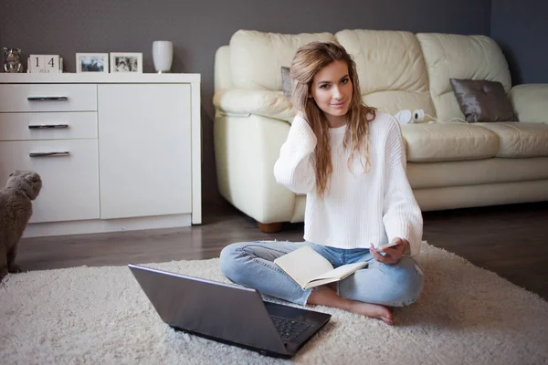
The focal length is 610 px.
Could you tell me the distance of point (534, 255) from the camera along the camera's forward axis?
2.47 meters

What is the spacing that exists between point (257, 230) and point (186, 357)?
142cm

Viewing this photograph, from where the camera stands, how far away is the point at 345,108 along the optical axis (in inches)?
67.4

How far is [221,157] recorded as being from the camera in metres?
3.24

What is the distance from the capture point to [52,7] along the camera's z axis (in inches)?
124

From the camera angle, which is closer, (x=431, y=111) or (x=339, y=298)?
(x=339, y=298)

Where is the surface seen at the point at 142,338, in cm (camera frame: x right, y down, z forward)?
(-34, 41, 159)

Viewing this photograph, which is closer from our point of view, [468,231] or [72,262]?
[72,262]

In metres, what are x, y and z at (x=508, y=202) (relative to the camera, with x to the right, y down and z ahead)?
(1.25, 0.10, 3.25)

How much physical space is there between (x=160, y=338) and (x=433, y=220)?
1.88m

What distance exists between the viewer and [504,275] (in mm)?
2215

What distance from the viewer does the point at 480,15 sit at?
4.23 m

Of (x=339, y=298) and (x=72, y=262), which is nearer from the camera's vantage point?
(x=339, y=298)

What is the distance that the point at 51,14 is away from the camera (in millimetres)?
3152

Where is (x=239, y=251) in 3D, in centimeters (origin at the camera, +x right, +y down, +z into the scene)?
(-10, 20, 181)

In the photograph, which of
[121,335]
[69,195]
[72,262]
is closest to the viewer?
[121,335]

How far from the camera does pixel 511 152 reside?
10.2ft

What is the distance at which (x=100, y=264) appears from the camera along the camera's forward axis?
231 centimetres

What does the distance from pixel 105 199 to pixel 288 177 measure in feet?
4.47

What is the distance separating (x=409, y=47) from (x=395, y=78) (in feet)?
0.82

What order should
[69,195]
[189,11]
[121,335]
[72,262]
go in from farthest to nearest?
[189,11], [69,195], [72,262], [121,335]

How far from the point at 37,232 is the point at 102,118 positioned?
593 millimetres

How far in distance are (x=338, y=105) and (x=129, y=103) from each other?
4.62 feet
